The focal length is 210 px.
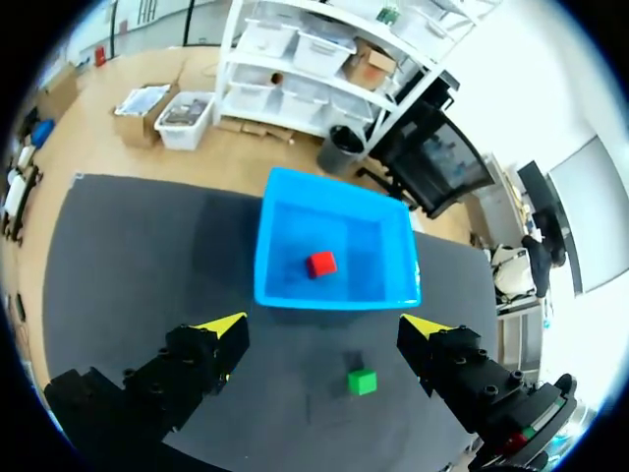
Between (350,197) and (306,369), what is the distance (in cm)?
25.5

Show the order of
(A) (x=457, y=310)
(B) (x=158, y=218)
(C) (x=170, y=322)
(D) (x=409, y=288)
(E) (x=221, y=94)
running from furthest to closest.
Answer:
(E) (x=221, y=94)
(A) (x=457, y=310)
(D) (x=409, y=288)
(B) (x=158, y=218)
(C) (x=170, y=322)

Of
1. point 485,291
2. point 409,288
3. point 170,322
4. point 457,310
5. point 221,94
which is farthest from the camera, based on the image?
point 221,94

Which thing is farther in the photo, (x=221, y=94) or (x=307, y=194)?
(x=221, y=94)

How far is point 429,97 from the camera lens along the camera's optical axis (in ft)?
3.788

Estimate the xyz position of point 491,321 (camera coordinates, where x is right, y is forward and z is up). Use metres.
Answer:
(0.561, 0.482, -0.267)

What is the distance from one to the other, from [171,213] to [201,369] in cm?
26.0

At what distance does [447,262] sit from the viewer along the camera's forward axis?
1.478ft

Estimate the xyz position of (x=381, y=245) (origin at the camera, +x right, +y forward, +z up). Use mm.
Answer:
(105, 365, -8)

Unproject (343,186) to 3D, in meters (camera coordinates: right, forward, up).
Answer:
(0.028, 0.285, 0.077)

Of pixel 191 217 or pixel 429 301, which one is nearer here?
pixel 191 217

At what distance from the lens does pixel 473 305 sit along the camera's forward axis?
452 mm

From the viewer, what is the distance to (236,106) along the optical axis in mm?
1035

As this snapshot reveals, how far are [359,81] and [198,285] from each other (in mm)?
1243

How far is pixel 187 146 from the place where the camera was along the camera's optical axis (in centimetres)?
99.3

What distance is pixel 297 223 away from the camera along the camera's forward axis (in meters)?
0.311

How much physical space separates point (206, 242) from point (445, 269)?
19.50 inches

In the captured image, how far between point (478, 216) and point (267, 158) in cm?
281.0

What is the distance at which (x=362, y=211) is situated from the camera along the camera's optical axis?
34.1cm

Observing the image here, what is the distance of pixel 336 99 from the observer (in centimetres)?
121.6

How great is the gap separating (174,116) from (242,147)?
537 millimetres

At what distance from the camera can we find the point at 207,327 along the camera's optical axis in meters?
0.081

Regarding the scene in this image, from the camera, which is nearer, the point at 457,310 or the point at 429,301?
the point at 429,301
